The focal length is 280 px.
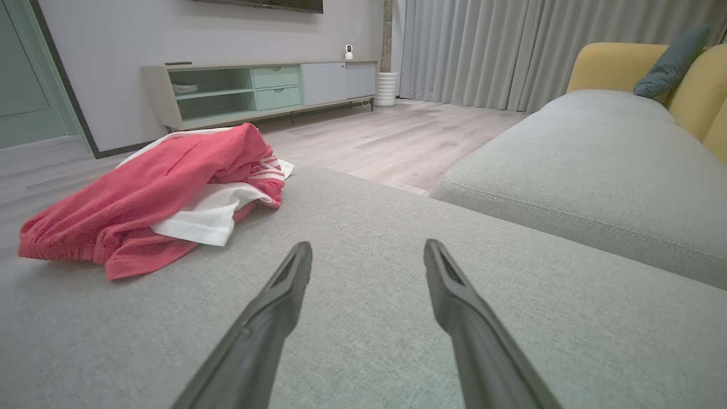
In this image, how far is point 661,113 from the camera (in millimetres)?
1128

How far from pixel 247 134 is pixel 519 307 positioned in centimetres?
31.3

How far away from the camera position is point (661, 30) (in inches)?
87.12

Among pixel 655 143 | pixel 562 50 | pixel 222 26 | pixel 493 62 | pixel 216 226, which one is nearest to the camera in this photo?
pixel 216 226

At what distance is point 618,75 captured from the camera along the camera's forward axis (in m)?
1.87

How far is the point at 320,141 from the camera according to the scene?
2.03 meters

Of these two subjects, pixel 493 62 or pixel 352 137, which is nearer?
pixel 352 137

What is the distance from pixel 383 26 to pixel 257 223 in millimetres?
3724

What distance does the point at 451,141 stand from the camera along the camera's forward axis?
201.0 cm

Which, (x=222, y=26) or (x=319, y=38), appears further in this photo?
(x=319, y=38)

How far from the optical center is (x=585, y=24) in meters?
2.52

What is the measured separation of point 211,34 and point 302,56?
0.84 meters

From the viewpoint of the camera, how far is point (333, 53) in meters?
2.82

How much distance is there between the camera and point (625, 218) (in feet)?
1.30

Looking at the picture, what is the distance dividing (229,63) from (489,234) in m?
2.12

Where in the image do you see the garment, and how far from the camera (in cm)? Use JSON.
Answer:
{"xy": [153, 199], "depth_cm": 25.3}

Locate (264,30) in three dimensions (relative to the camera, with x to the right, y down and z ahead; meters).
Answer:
(-0.798, -1.592, 2.225)

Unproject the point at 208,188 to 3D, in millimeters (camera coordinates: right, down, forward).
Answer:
(-163, -41, 293)

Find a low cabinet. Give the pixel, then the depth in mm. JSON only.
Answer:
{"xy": [256, 91], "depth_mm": 2002}
